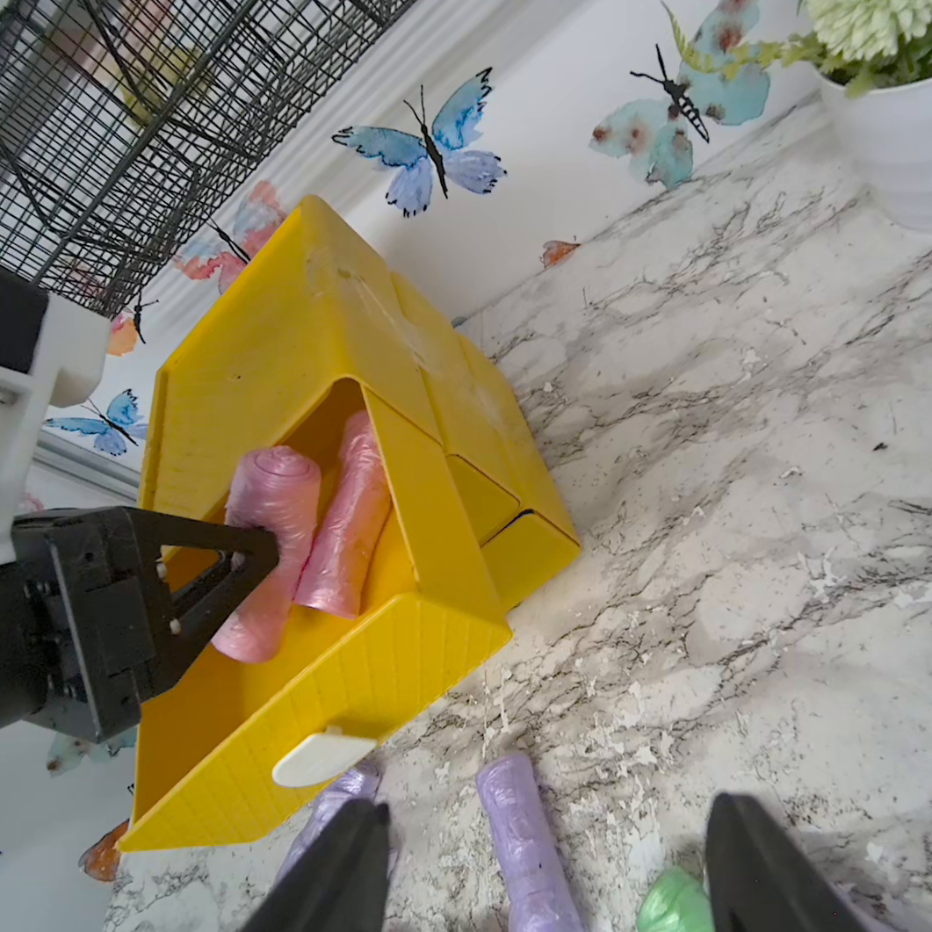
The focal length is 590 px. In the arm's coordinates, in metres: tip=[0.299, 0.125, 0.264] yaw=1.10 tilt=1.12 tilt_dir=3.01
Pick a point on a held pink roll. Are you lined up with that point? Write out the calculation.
Held pink roll: at (278, 487)
Going straight down, the gripper lands at: (848, 872)
Offset right in the picture ~ -0.160 m
Offset up in the picture ~ 0.135 m
Picture right, in the arm's axes = (cos(yaw), sin(yaw)) = (cos(1.10), sin(1.10)) = (0.454, 0.891)
Picture up, in the arm's axes = (-sin(yaw), cos(yaw)) = (-0.891, 0.454)
Move = offset right * picture right + offset up * picture up = -0.160 * (0.454, 0.891) + 0.135 * (-0.891, 0.454) = (-0.193, -0.081) m
New position = tip + move = (0.299, 0.125) + (-0.193, -0.081) = (0.106, 0.044) m
Distance to move = sqrt((-0.193)**2 + (-0.081)**2) = 0.209 m
Lined up (within 0.02 m)? 0.209 >= 0.02, so no
